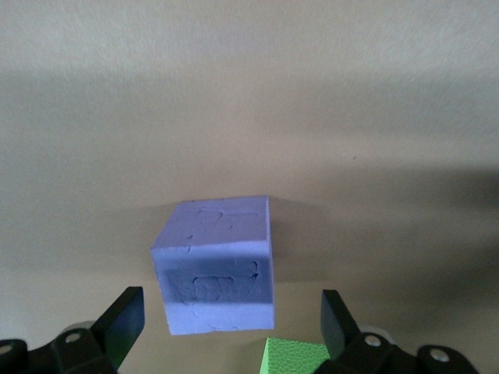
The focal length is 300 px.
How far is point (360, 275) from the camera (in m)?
0.224
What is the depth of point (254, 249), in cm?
15.3
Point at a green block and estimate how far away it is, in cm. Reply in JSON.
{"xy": [284, 356], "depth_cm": 23.8}
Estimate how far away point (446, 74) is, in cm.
17.1
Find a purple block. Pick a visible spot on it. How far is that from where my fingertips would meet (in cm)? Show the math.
Where the fingertips would meet: at (232, 304), depth ≈ 16.4 cm
Purple block: at (212, 249), depth ≈ 15.5 cm
Ahead = object depth - fingertip depth = 15.5 - 16.4 = -0.9 cm
Right of the fingertips ≈ -1.0 cm
Down from the fingertips ≈ -3.2 cm
Straight-line distance = √(ahead² + right² + down²) = √((-0.9)² + (-1.0)² + (-3.2)²) = 3.5 cm
